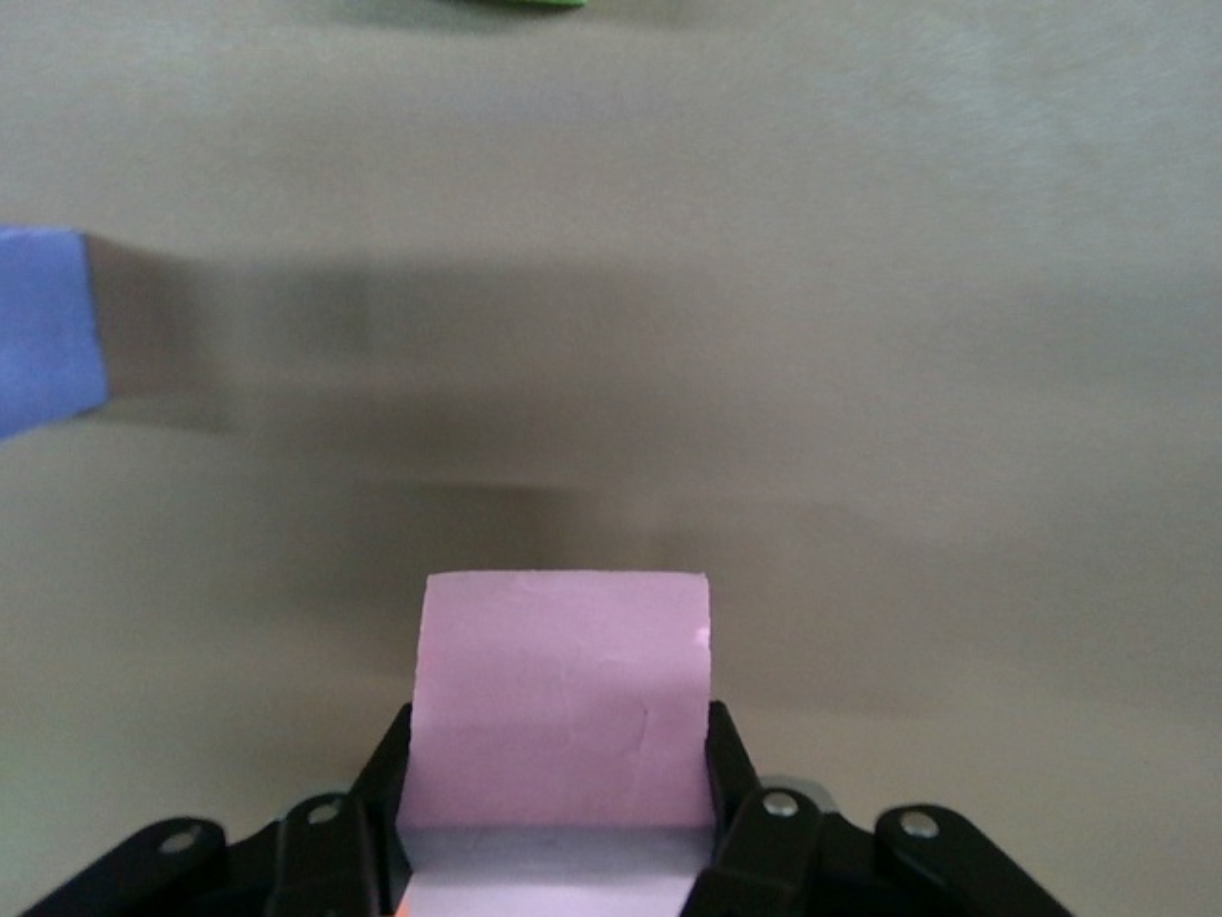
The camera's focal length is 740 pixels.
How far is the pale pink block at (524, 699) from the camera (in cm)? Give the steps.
Physical span ≈ 5.5 cm
Endpoints: (413, 699), (707, 699)
Apparent span = 707 − 413 = 294 px
Depth = focal length × physical span / apparent span = 740 × 5.5 / 294 = 13.8 cm
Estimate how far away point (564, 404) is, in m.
0.252
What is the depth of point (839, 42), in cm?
20.4
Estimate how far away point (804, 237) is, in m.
0.223
